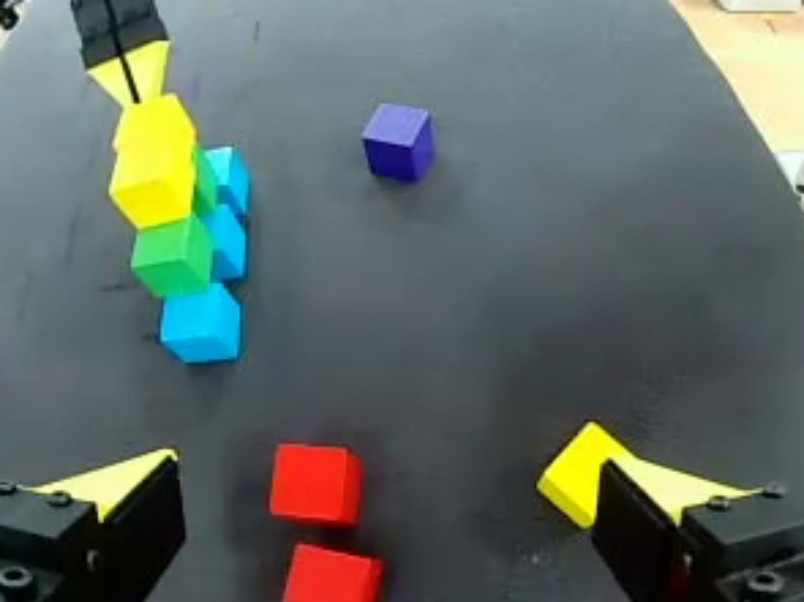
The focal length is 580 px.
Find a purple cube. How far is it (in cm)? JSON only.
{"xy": [399, 132], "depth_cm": 31.3}
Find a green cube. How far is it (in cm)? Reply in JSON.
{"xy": [175, 254], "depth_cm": 25.1}
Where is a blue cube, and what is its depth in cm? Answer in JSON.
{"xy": [200, 322], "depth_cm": 26.5}
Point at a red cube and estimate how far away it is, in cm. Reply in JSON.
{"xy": [333, 587], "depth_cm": 19.2}
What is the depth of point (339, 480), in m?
0.22
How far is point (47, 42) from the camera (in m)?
0.52
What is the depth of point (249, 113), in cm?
38.9
